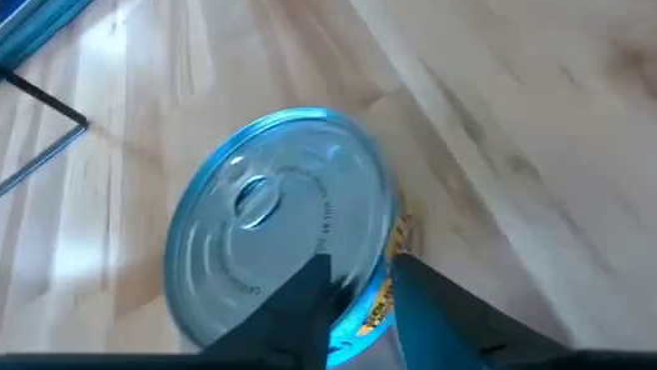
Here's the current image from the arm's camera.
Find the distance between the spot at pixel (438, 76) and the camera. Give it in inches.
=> 6 inches.
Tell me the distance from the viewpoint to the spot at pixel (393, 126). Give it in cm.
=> 16 centimeters.
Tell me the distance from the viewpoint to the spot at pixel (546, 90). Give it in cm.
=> 14 centimeters.
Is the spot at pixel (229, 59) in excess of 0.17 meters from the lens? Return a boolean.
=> True
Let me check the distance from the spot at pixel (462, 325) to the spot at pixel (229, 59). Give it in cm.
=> 22 centimeters.
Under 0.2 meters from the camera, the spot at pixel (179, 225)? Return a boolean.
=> True
